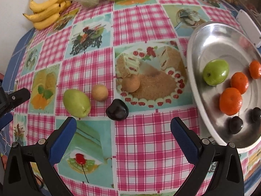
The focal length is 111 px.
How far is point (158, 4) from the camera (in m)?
0.212
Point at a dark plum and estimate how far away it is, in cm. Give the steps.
Location: (117, 109)
Edges: (110, 105), (126, 118)
Apparent size = √((126 − 110)² + (118 − 105)²) = 21 px
Real size ≈ 2.7 cm
Distance from the camera = focal length × real size / apparent size = 111 × 2.7 / 21 = 14.3 cm
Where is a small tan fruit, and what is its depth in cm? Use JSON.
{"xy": [100, 93], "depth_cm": 15.2}
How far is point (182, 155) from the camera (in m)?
0.113
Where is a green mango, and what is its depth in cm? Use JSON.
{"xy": [76, 100], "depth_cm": 14.2}
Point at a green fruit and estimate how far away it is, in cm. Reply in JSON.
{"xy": [215, 71], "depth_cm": 11.0}
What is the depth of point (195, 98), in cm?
10.7
